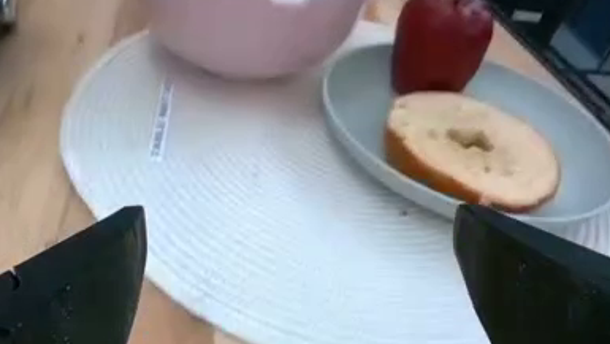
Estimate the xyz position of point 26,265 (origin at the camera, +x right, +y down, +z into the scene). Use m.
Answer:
(-0.042, 0.014, 0.074)

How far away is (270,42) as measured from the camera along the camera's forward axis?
31.9cm

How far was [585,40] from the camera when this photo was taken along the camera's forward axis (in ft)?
10.491

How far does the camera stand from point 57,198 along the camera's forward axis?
0.859 ft

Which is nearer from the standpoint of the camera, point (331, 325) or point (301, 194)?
point (331, 325)

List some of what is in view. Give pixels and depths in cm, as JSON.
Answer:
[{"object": "round white woven mat", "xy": [217, 230], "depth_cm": 26.6}]

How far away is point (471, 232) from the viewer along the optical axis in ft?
0.344

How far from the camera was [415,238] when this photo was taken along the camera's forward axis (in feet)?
0.962

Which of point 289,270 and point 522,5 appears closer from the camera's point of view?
point 289,270

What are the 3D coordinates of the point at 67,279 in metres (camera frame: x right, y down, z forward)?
(-0.033, 0.015, 0.070)

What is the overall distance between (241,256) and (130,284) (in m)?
0.165

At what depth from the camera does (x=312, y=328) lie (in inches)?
9.29

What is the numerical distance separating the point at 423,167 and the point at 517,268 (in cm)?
21.5

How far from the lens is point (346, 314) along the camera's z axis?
24.6cm

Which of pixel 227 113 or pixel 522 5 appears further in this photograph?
pixel 522 5

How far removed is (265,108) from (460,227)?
0.266 m

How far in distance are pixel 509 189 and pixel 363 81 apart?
5.39 inches

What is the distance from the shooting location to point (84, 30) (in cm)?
40.2
